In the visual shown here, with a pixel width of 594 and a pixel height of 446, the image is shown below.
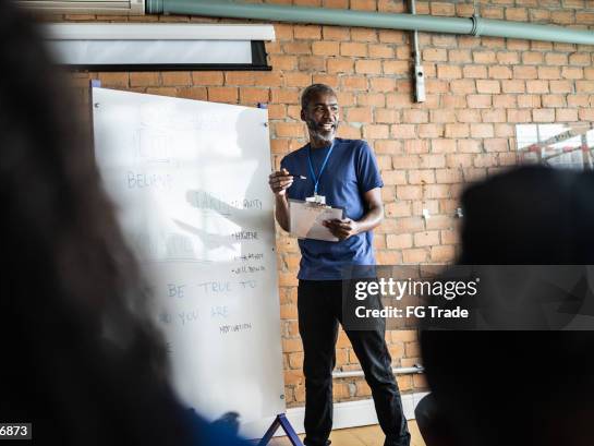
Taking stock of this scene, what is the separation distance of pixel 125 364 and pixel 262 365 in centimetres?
234

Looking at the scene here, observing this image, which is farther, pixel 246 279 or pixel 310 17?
pixel 310 17

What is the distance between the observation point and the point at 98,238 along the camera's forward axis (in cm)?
23

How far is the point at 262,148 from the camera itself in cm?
257

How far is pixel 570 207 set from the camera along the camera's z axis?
1.76 feet

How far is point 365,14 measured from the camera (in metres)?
2.99

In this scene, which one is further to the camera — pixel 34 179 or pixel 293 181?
pixel 293 181

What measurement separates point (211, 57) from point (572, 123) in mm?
2465

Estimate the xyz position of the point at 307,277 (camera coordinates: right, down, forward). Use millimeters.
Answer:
(50, 253, 2264)

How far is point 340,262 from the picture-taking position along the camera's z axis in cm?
221

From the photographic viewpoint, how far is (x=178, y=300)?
2.28 m

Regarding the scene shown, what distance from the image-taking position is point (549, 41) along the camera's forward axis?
11.2 feet

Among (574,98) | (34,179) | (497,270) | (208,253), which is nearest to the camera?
(34,179)

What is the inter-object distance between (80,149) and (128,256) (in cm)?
6

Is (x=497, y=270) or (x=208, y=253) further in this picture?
(x=208, y=253)

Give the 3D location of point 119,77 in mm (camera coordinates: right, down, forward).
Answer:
(-992, -809, 2698)

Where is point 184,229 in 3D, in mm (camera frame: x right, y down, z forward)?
(-539, 32, 2329)

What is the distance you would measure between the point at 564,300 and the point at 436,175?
8.66ft

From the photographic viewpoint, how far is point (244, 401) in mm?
2417

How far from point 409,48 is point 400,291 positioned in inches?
64.6

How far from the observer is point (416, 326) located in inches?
31.8

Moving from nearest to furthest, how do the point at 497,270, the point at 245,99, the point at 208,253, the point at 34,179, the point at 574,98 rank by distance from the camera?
the point at 34,179, the point at 497,270, the point at 208,253, the point at 245,99, the point at 574,98

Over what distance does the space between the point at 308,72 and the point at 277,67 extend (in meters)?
0.20
